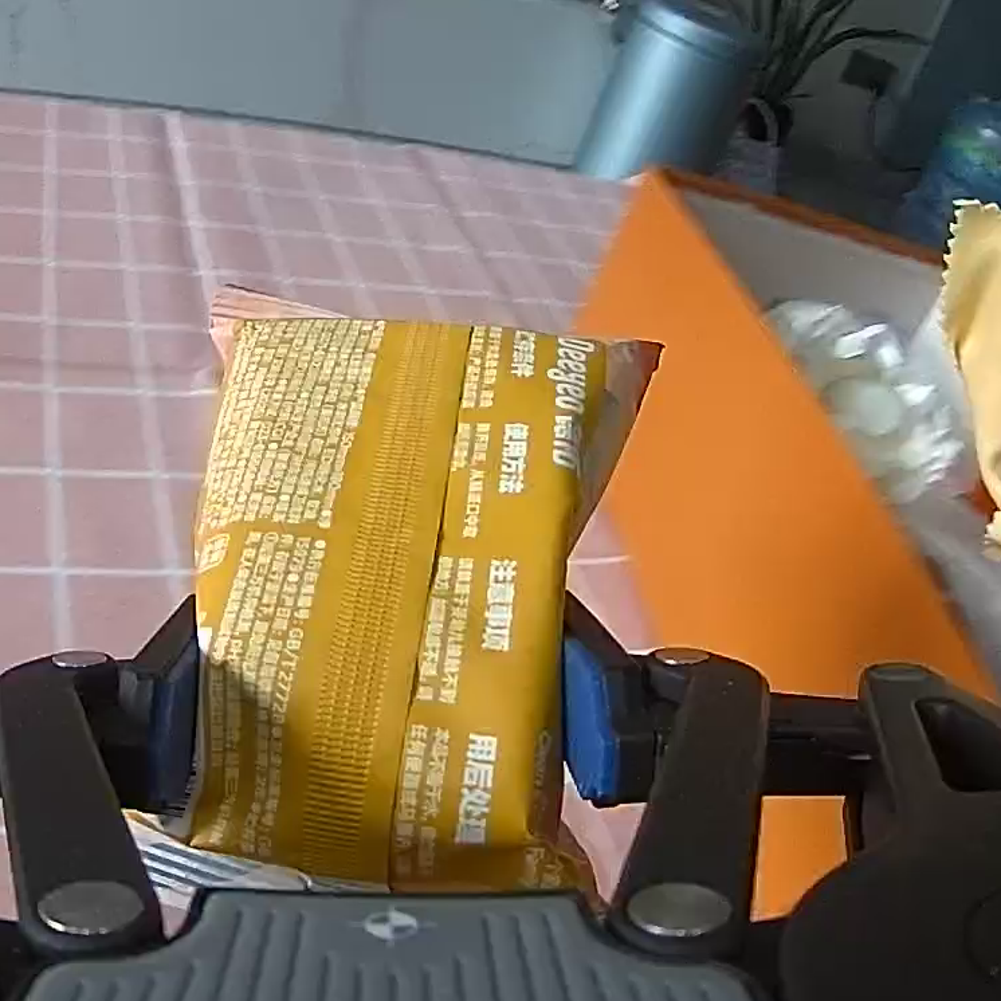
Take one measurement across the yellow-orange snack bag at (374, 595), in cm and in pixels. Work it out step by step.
Physical span ≈ 4.6 cm
Endpoints: (198, 573), (560, 620)
Span in pixels = √((560 - 198)² + (620 - 573)²) = 365 px
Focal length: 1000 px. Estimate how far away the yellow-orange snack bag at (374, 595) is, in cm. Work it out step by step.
Distance from the camera = focal length × physical span / span in pixels = 1000 × 4.6 / 365 = 12.6 cm
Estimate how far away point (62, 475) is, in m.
0.336
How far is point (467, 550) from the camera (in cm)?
12.4
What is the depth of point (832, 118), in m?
2.286
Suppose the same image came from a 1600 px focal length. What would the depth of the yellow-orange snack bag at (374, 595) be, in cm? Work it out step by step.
Distance from the camera = focal length × physical span / span in pixels = 1600 × 4.6 / 365 = 20.2 cm
